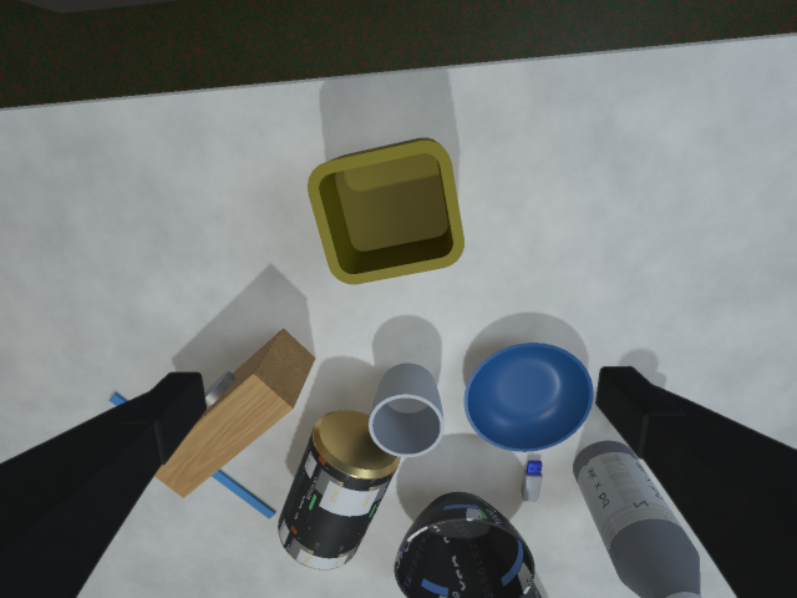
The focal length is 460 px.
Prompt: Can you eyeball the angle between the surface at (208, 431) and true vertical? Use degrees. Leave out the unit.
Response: 90

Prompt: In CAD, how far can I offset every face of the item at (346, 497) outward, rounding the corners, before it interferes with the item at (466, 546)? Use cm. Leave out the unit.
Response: 3

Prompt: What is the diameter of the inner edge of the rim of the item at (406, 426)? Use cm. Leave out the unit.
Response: 5

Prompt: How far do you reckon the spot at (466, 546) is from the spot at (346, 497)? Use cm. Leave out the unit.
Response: 17

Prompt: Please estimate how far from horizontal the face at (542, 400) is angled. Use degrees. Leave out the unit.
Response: 1

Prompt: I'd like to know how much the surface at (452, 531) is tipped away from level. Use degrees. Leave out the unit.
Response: 0

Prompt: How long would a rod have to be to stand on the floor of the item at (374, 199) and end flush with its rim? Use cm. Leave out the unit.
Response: 6

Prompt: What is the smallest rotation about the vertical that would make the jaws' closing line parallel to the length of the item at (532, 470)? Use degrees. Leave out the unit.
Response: 88

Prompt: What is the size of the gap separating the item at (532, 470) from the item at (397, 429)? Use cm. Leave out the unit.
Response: 10

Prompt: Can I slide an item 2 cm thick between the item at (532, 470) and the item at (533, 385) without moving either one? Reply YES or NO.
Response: YES

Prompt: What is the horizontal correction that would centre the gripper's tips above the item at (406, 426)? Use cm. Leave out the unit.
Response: 15

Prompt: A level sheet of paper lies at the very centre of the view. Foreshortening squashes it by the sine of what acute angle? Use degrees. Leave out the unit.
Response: 69

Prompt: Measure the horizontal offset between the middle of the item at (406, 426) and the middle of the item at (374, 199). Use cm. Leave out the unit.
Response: 16

